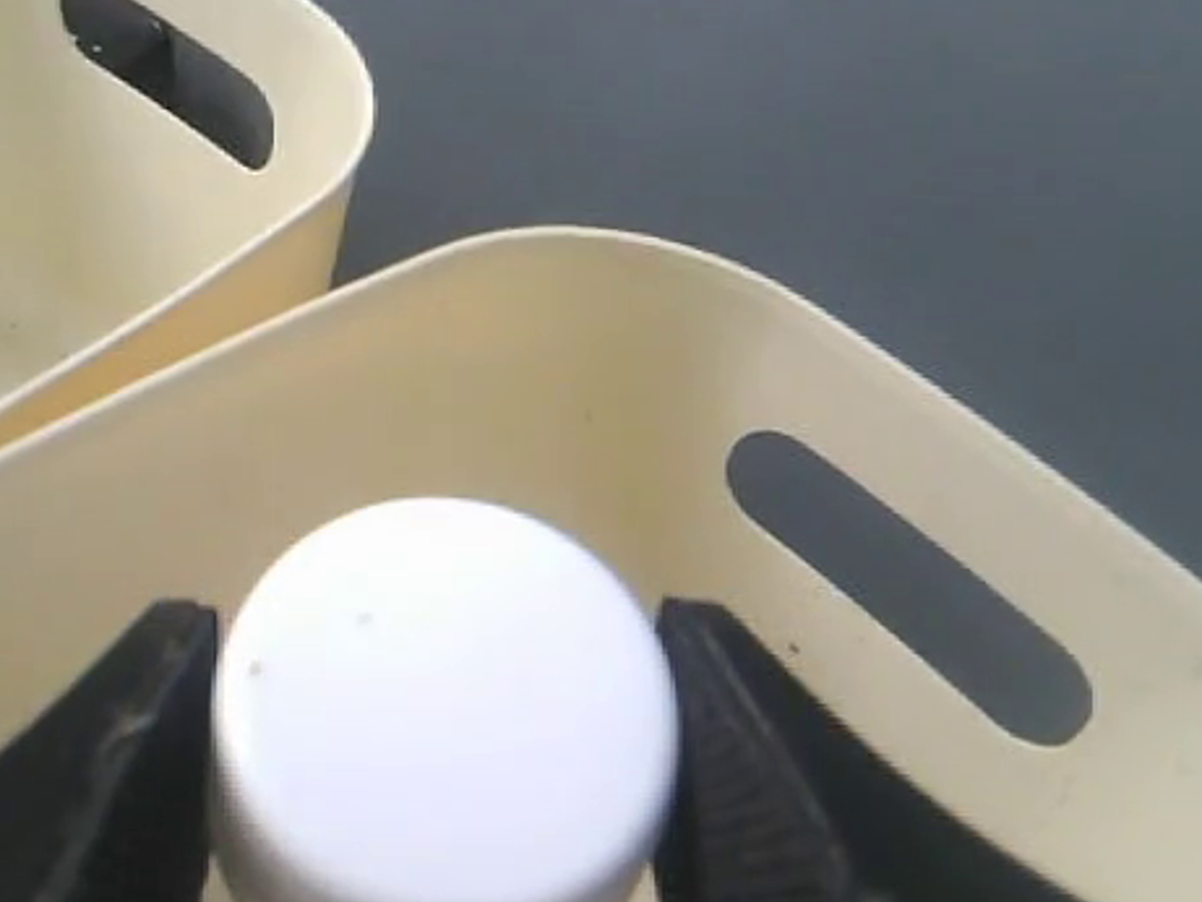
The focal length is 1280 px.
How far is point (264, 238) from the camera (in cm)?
23.7
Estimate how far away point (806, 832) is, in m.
0.08
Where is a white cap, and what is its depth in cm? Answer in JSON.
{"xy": [447, 705], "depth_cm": 10.4}
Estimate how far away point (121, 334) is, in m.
0.21
